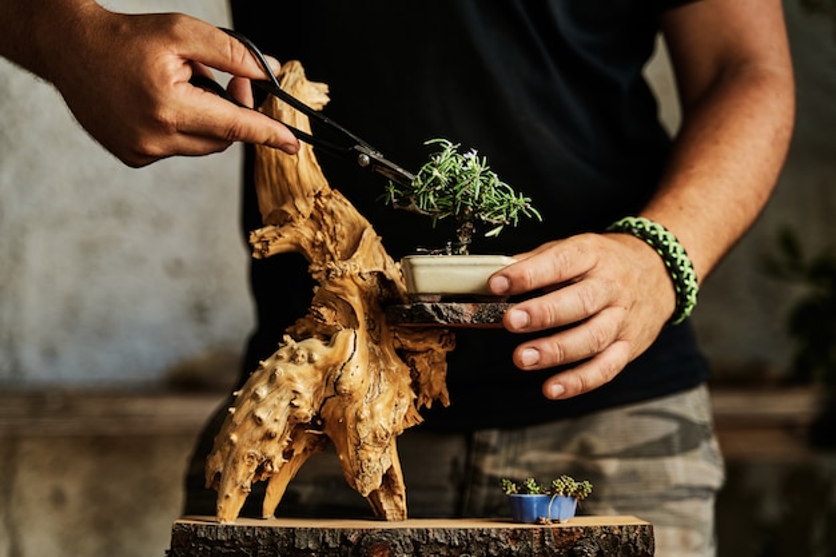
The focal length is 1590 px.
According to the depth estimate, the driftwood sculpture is one hundred twenty-one centimetres from the camera.
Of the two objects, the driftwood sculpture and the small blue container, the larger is the driftwood sculpture.
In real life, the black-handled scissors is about eighteen centimetres long.
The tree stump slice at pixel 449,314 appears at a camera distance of one hundred sixteen centimetres.
